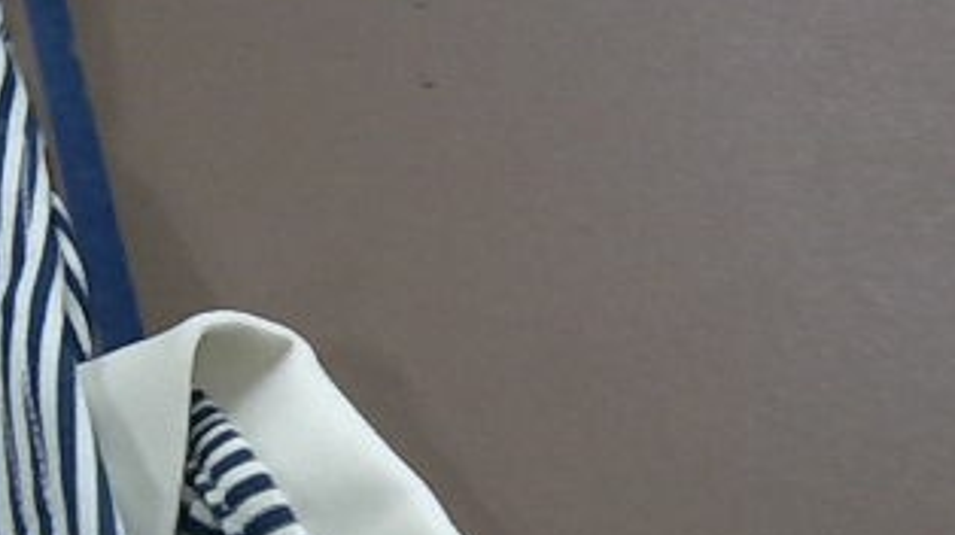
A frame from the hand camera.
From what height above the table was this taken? around 8.2 in
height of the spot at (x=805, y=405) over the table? around 0.0 in
